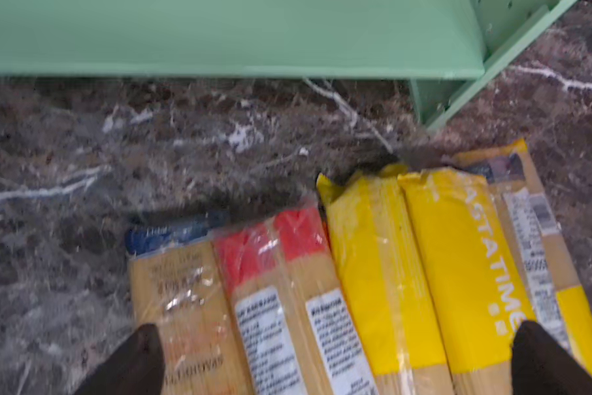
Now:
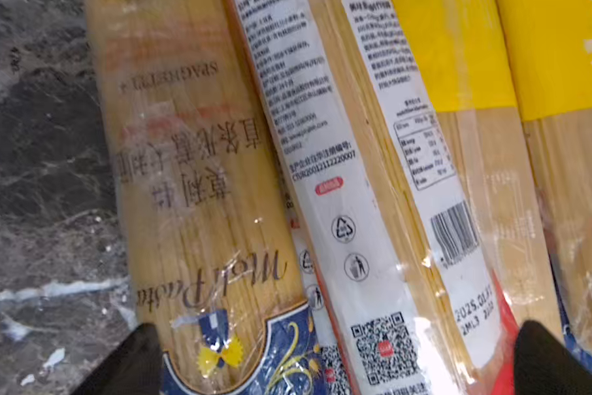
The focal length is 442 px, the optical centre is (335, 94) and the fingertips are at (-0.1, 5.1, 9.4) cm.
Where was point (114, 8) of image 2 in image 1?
[154, 320]
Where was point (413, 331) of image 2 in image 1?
out of view
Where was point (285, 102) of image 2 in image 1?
[268, 392]
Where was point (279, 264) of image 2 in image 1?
out of view
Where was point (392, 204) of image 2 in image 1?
out of view
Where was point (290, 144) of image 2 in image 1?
out of view
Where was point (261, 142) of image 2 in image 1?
out of view
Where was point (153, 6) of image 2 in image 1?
[180, 316]
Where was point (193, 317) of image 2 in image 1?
out of view
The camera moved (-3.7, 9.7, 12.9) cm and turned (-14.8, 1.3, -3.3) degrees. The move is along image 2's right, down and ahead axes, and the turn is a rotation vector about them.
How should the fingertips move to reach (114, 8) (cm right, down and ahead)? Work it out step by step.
In image 1: (154, 320)
Lens distortion: small, but non-square pixels can throw off triangulation
Depth by eye ~ 21.3 cm
Right of the camera ~ -10.6 cm
Down from the camera ~ -3.9 cm
Offset = (right, down, depth) - fingertips = (-10.6, -3.9, 21.3) - (-0.1, 5.1, 9.4) = (-10.5, -9.0, 11.9) cm
Is that point where the fingertips would close? no
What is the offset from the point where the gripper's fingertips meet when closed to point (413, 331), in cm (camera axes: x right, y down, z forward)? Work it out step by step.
In image 1: out of view, so can't triangulate
Depth by eye ~ 17.7 cm
Right of the camera ~ 3.1 cm
Down from the camera ~ 8.9 cm
Offset = (right, down, depth) - fingertips = (3.1, 8.9, 17.7) - (-0.1, 5.1, 9.4) = (3.2, 3.8, 8.3) cm
Is that point where the fingertips would close? no
